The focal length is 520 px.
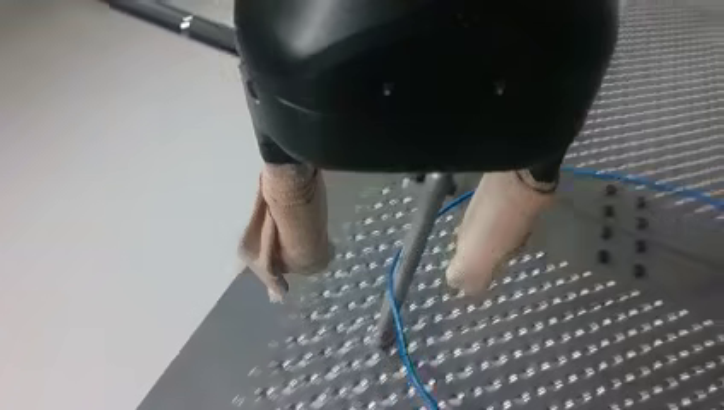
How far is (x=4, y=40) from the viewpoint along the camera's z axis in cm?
52.2

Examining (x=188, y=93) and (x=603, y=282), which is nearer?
(x=603, y=282)

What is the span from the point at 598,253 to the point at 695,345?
98 millimetres

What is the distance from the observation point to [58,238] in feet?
1.206

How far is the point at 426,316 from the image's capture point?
372 millimetres

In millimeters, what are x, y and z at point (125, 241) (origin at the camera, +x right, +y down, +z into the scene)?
(-174, 15, 375)

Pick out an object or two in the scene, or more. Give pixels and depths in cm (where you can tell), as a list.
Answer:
- thin metal post [415,251]: 27.8 cm
- cable [407,361]

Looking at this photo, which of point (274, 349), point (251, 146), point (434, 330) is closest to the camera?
point (274, 349)

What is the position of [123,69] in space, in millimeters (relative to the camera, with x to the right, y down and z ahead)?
(-250, -155, 533)

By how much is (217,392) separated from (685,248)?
413 millimetres

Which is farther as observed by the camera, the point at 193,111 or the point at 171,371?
the point at 193,111

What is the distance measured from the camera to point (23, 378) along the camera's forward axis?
0.298 m

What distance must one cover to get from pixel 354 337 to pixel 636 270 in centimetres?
25.2

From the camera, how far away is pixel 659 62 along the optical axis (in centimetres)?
69.7

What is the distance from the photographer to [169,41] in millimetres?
591

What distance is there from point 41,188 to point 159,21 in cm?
31.8

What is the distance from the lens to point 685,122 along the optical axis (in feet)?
2.000

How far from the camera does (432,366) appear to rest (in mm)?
347
